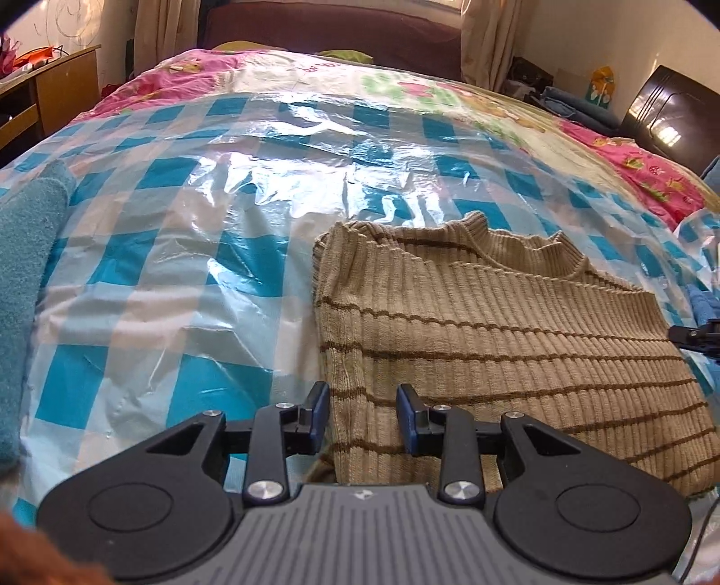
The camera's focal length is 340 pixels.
The spot at (182,174) sits 27.5 centimeters from the camera.
The spot at (101,296) sits 18.8 centimeters from the camera.
The spot at (418,444) sits 10.3 centimeters from the camera.
The spot at (217,51) sits 80.6 centimeters from the camera.
The spot at (370,70) sits 81.0 centimeters from the camera.
The spot at (564,77) sits 146.3 centimeters from the camera.
In the real scene, the spot at (101,296) and the spot at (318,466) are separated by 19.2 centimeters, point to point.
The spot at (318,466) lies at roughly 15.2 centimeters from the camera.
